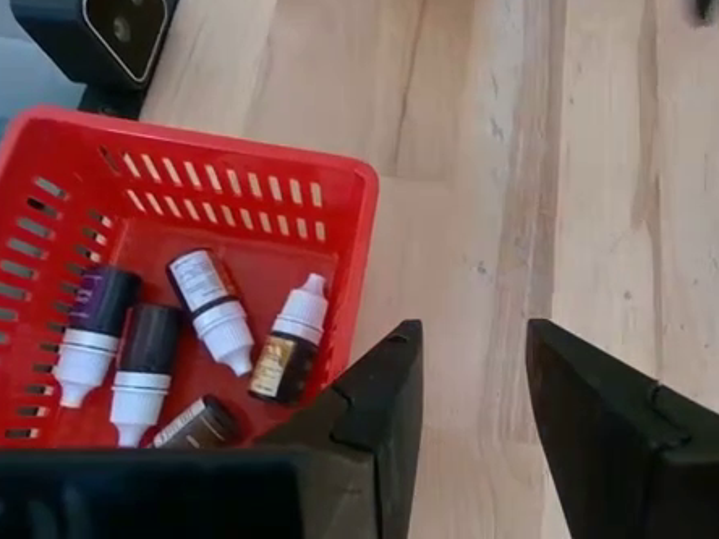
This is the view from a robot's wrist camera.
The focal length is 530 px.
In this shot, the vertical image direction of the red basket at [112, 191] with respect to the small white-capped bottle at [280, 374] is up.
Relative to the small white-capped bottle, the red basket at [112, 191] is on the left in the image.
